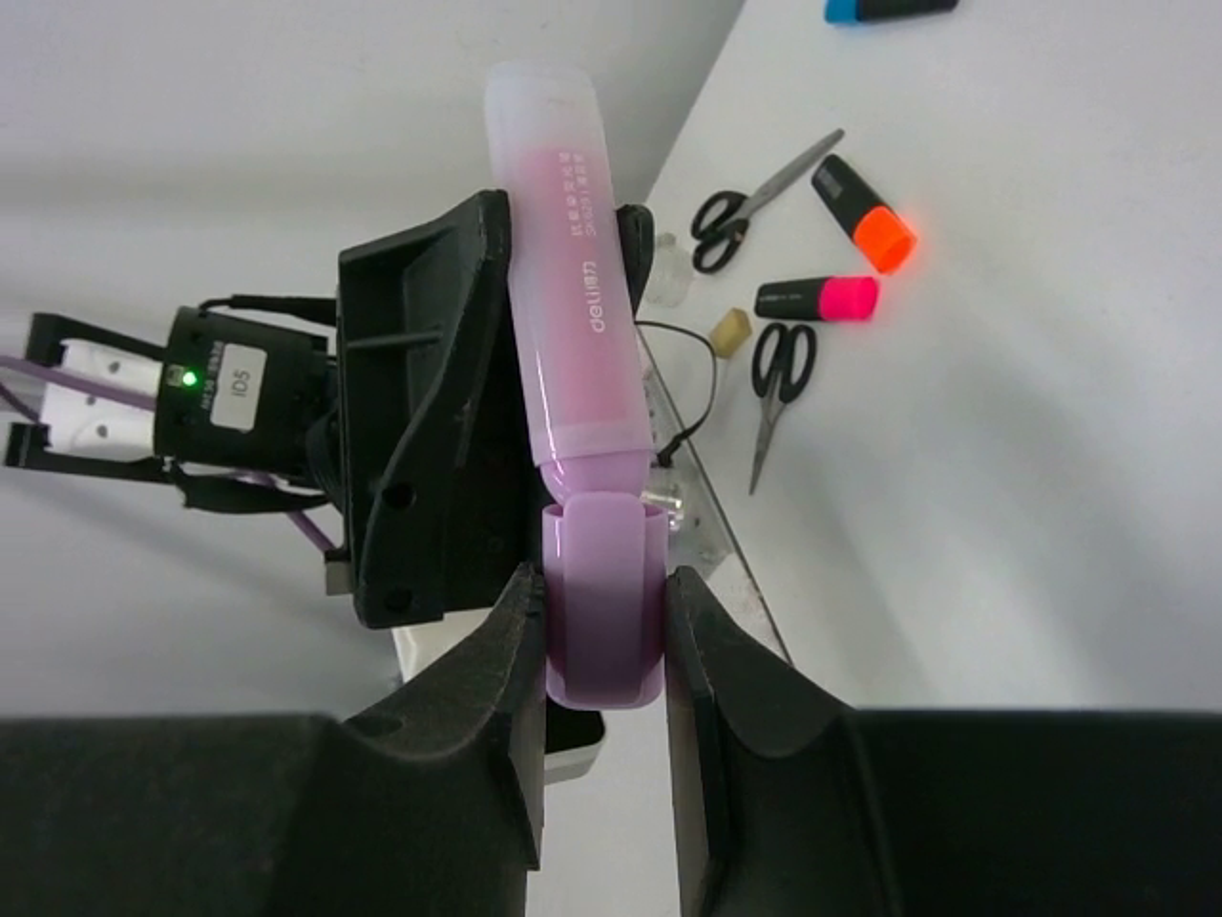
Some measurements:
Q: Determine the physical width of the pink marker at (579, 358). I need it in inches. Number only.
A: 0.9
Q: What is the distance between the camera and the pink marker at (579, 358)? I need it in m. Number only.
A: 0.141
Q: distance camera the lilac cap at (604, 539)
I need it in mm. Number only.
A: 135
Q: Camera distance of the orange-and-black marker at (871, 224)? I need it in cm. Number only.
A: 42.8
